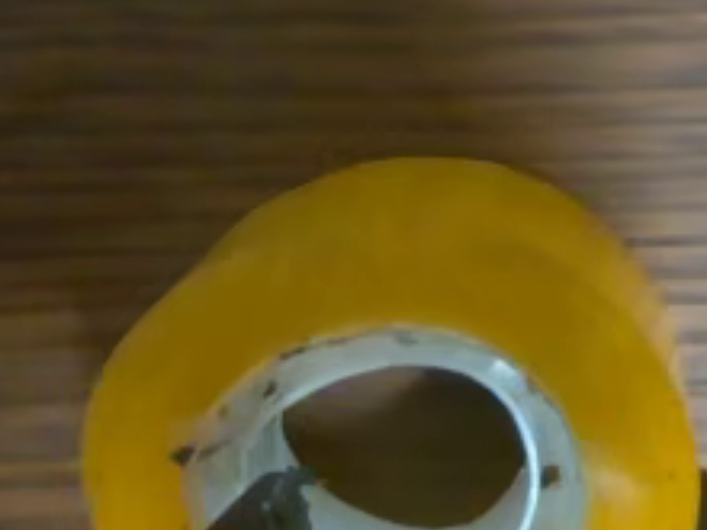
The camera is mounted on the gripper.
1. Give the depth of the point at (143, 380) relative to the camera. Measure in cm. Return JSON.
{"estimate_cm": 9.9}
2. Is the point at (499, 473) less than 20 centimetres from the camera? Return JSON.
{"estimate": true}
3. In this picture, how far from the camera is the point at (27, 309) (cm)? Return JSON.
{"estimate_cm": 11.9}
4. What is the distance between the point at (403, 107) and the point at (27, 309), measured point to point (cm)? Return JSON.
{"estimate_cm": 4.7}
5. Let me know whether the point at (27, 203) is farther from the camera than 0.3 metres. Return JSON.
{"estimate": false}
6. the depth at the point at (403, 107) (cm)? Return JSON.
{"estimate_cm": 10.2}
